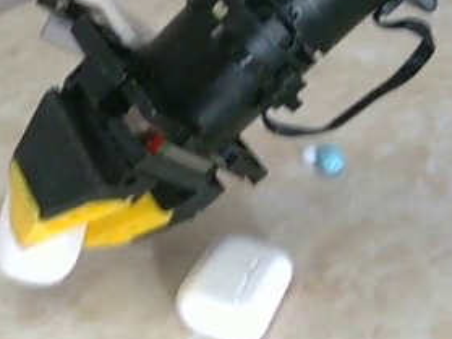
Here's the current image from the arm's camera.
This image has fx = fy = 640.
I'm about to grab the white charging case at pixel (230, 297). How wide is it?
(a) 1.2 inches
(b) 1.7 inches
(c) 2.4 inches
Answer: b
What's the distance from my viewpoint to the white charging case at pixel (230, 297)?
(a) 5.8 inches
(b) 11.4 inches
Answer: b
